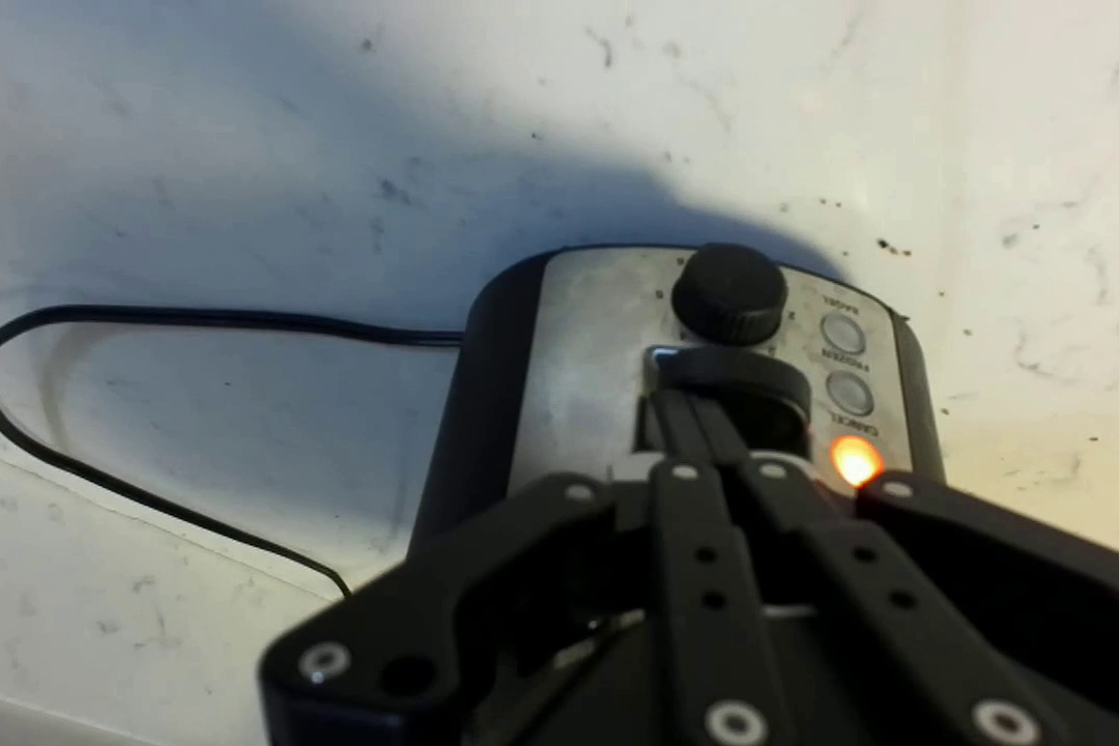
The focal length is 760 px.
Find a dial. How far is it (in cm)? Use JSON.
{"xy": [730, 292], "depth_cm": 19.2}
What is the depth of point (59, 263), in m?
0.282
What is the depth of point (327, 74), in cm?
20.7
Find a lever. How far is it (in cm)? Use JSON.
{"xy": [766, 375], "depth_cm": 17.7}
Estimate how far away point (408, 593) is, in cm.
9.6
